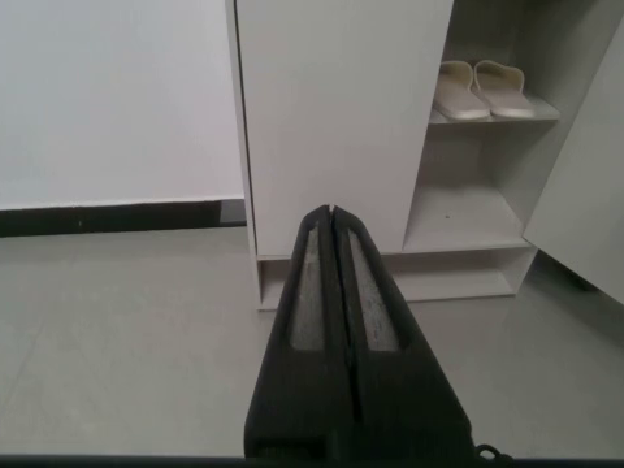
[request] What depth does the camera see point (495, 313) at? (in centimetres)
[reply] 80.9
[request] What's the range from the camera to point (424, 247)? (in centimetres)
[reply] 73.1
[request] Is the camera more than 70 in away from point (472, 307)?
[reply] No.
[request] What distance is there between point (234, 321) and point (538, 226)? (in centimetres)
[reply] 54.7
